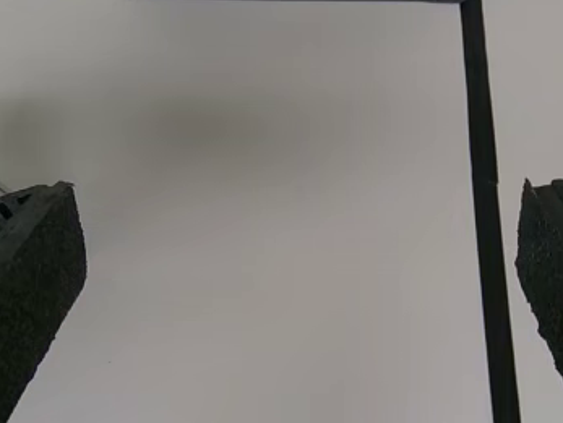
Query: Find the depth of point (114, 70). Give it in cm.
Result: 51.5
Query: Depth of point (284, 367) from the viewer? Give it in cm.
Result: 42.5
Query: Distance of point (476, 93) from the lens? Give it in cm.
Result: 48.2
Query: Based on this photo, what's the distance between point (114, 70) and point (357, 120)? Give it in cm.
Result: 19.8
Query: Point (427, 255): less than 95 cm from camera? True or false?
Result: True
